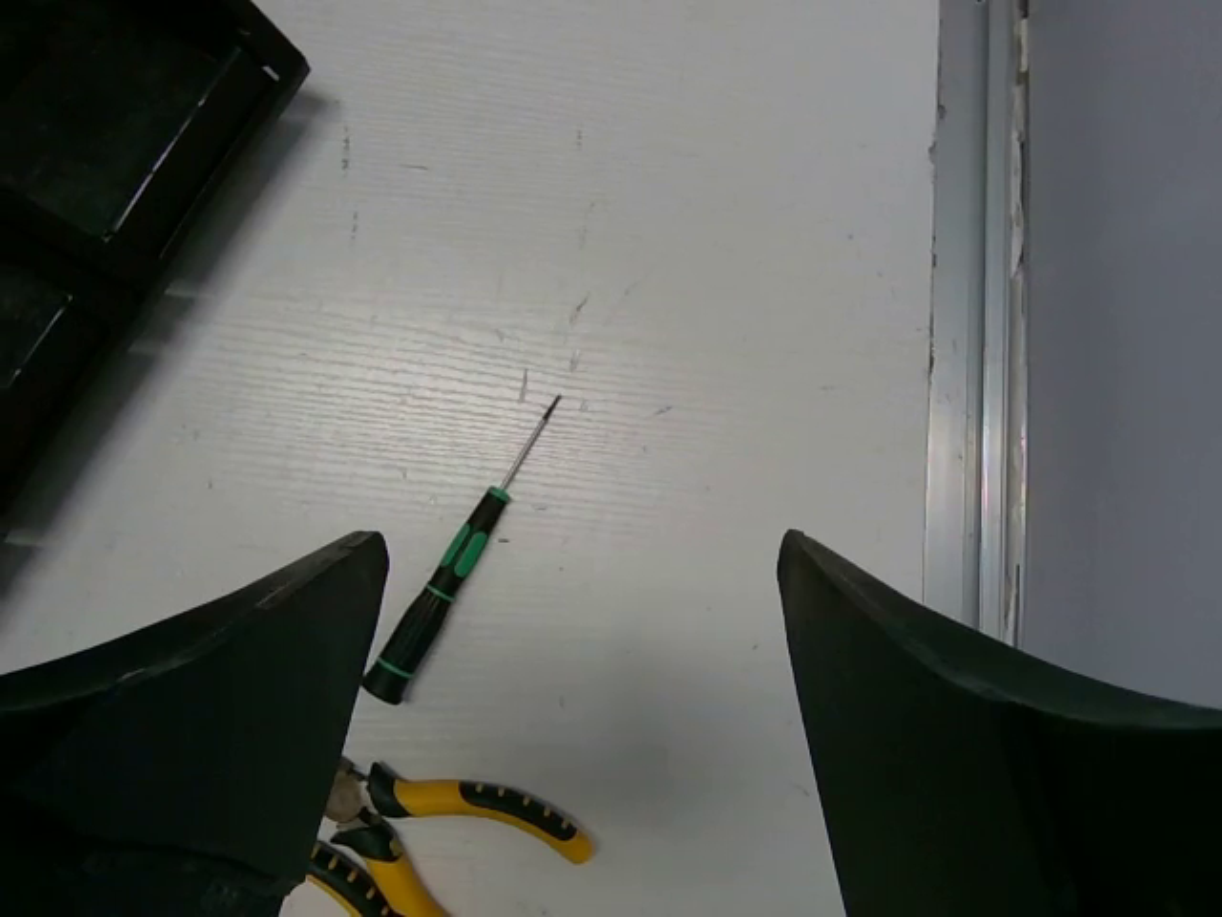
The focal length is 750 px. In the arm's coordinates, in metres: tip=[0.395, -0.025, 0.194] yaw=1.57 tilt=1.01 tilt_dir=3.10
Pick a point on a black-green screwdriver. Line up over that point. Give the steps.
Black-green screwdriver: pixel (449, 575)
Spot straight below the gripper: (565, 558)
Gap right in the image ≈ -0.049 m
Gap up in the image ≈ -0.008 m
Image right, in the arm's axes = (cos(yaw), sin(yaw)) = (cos(1.57), sin(1.57)) = (0.001, 1.000)
Image up, in the arm's axes = (-sin(yaw), cos(yaw)) = (-1.000, 0.001)
Move = gap right * image right + gap up * image up = -0.049 * (0.001, 1.000) + (-0.008) * (-1.000, 0.001) = (0.008, -0.049) m
Target = tip + move = (0.395, -0.025) + (0.008, -0.049) = (0.403, -0.074) m
Length of the move = sqrt(0.008^2 + (-0.049)^2) = 0.050 m
Lined up before moving (within 0.02 m)? 0.050 >= 0.02, so no
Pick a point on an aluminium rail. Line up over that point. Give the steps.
Aluminium rail: pixel (974, 308)
Spot straight below the gripper: (565, 558)
Gap right in the image ≈ 0.195 m
Gap up in the image ≈ 0.122 m
Image right, in the arm's axes = (cos(yaw), sin(yaw)) = (cos(1.57), sin(1.57)) = (0.001, 1.000)
Image up, in the arm's axes = (-sin(yaw), cos(yaw)) = (-1.000, 0.001)
Move = gap right * image right + gap up * image up = 0.195 * (0.001, 1.000) + 0.122 * (-1.000, 0.001) = (-0.122, 0.195) m
Target = tip + move = (0.395, -0.025) + (-0.122, 0.195) = (0.273, 0.170) m
Length of the move = sqrt((-0.122)^2 + 0.195^2) = 0.230 m
Lined up before moving (within 0.02 m)? 0.230 >= 0.02, so no
